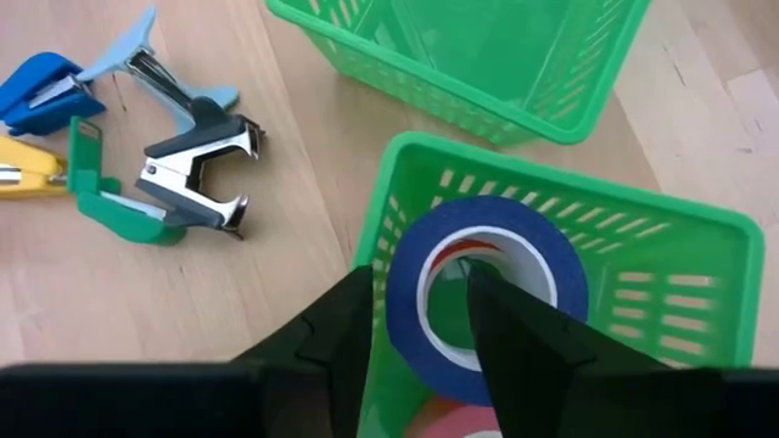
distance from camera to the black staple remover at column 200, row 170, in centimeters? 16.4 cm
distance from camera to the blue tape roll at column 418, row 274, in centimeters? 10.7 cm
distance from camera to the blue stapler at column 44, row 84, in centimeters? 16.7 cm
